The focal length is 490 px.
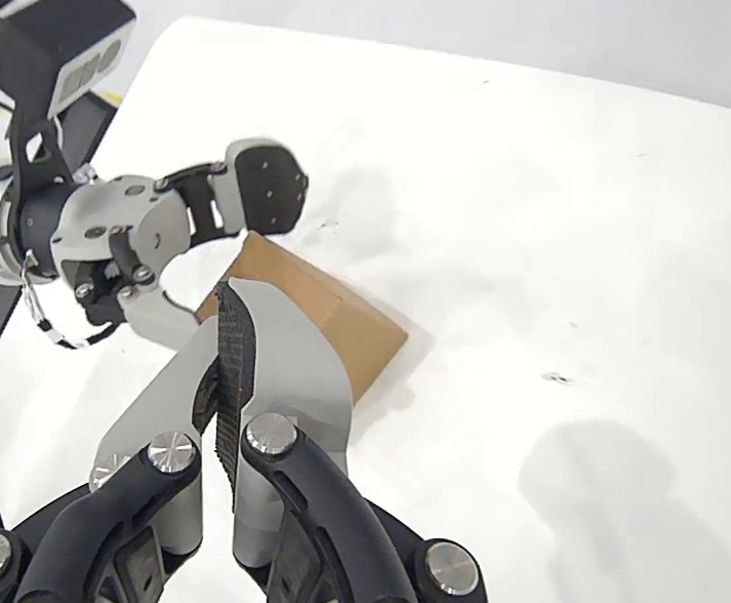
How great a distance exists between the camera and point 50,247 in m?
0.237

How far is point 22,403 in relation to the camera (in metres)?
0.509

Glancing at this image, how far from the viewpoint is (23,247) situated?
241 millimetres

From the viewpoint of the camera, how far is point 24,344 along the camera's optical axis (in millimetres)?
541

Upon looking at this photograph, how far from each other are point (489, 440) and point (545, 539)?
51mm

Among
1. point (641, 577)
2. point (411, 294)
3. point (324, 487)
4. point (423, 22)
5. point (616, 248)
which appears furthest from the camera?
point (423, 22)

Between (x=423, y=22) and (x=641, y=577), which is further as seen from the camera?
(x=423, y=22)

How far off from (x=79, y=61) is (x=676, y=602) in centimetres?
33.4

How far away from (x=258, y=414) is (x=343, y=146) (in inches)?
12.54

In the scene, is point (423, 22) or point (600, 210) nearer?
point (600, 210)

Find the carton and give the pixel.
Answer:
(328,320)

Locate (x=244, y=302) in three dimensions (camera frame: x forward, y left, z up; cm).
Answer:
(10.9, 2.8, 0.0)

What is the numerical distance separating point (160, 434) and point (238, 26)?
1.683ft

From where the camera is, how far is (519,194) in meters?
0.302

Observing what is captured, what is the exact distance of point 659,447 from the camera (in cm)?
24.1

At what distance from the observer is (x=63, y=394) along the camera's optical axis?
0.470 metres

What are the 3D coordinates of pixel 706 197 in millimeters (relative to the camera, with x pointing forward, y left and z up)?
(258, -153, 47)

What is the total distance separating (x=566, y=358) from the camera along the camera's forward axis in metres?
0.268
